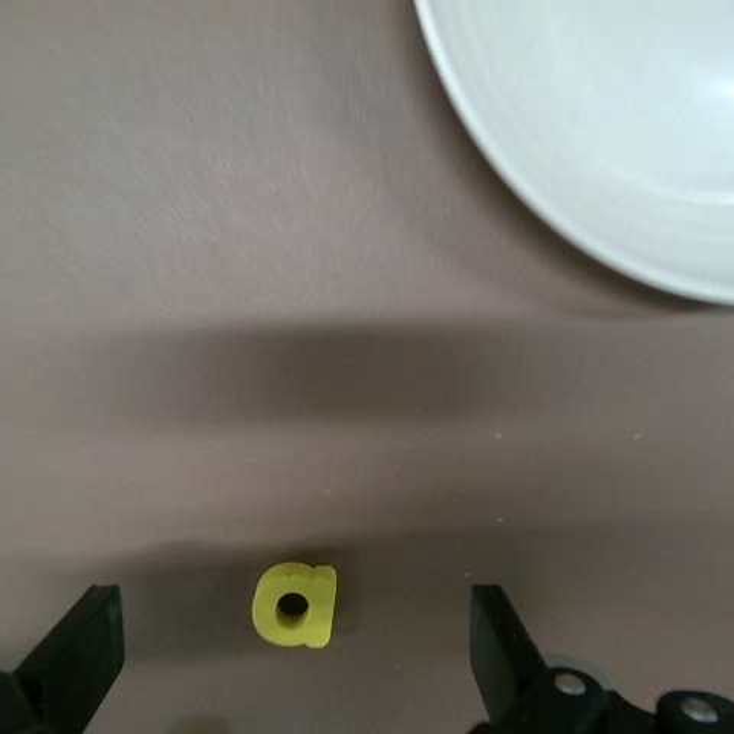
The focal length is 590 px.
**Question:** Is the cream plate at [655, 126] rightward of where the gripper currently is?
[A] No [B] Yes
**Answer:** B

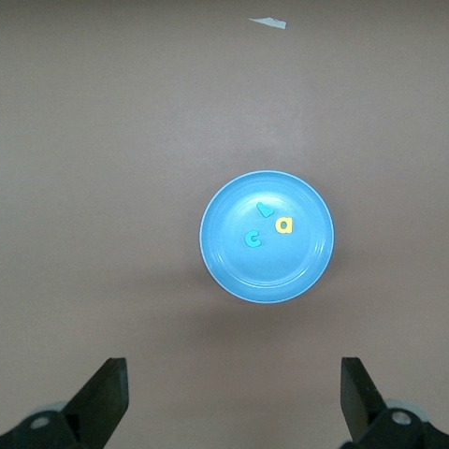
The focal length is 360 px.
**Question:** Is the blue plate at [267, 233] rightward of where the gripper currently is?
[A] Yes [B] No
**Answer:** A

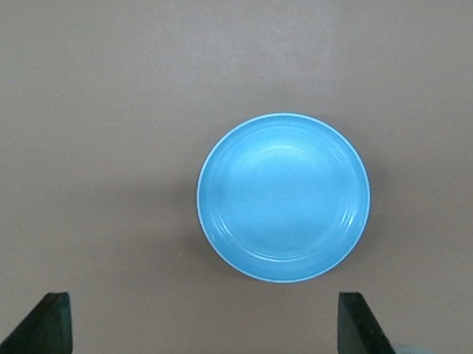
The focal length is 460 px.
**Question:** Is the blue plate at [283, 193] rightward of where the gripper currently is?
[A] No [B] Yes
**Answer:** B

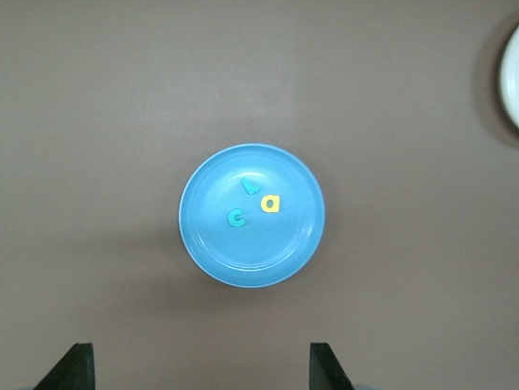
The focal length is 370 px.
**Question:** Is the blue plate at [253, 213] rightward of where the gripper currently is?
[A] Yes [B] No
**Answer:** A

